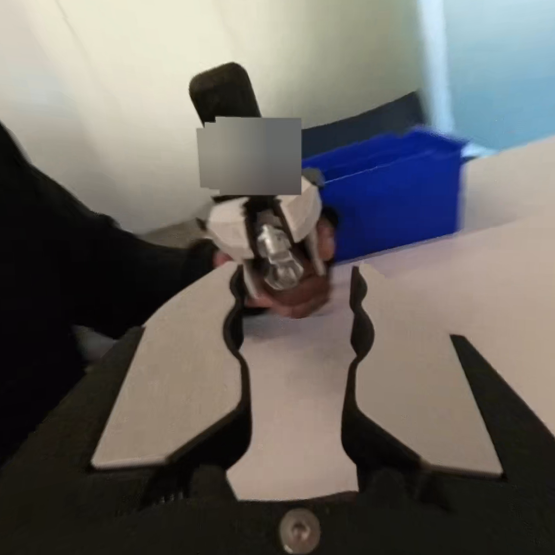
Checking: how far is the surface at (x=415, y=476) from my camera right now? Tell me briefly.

Depth: 6.1 centimeters.

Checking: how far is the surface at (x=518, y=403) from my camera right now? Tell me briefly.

Looks like 6.7 centimeters.

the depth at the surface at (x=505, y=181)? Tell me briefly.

Somewhere near 48.8 centimeters.

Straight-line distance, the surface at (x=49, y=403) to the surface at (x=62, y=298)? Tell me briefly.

Estimated: 10.1 centimeters.

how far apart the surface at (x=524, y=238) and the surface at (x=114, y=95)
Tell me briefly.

It's about 140.7 centimeters.

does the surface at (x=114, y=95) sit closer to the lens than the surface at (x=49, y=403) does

no

